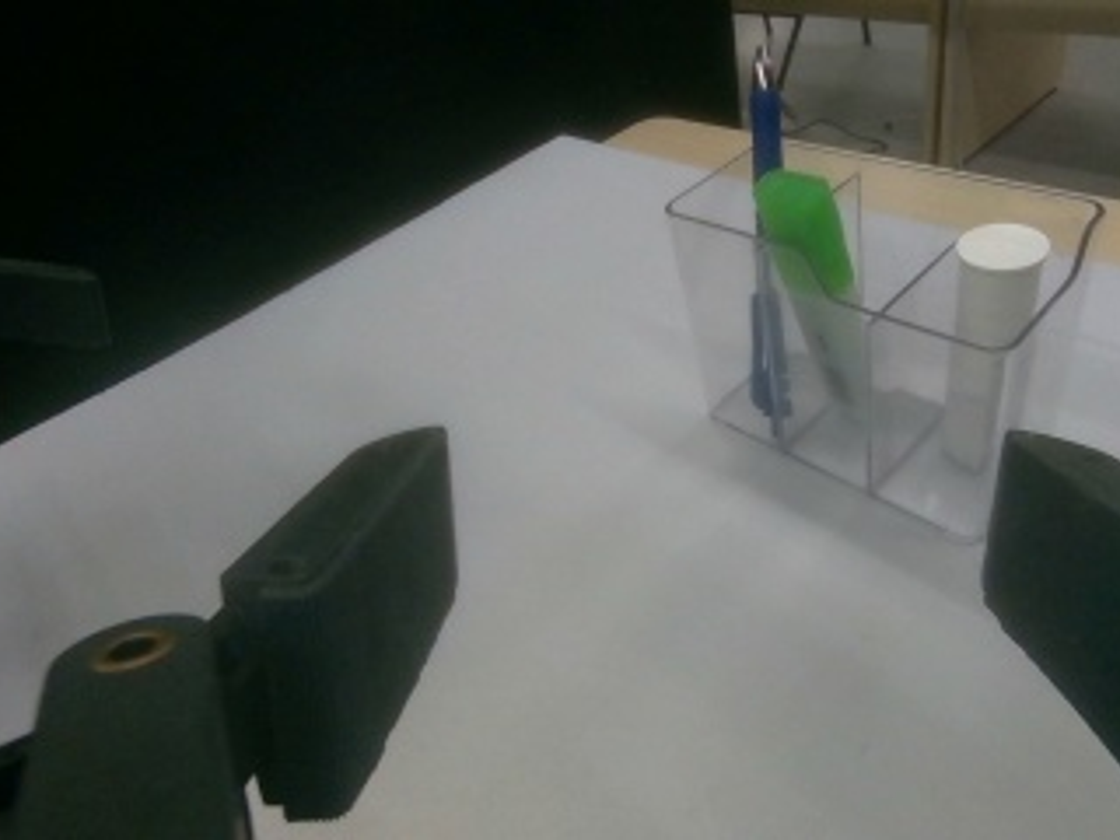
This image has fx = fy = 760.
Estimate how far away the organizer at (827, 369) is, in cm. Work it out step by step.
True span ~ 12.5 cm
Opposite edges: (673, 231), (1028, 371)
Apparent span = sqrt((1028 - 673)**2 + (371 - 231)**2) = 382 px
Distance = focal length * true span / apparent span = 760 * 12.5 / 382 = 24.9 cm
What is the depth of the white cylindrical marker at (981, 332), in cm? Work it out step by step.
True span ~ 7.5 cm
Opposite edges: (950, 456), (1008, 225)
Apparent span = sqrt((1008 - 950)**2 + (456 - 225)**2) = 238 px
Distance = focal length * true span / apparent span = 760 * 7.5 / 238 = 23.9 cm
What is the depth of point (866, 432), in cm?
26.7
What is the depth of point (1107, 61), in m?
2.116
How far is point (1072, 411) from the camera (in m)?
0.301
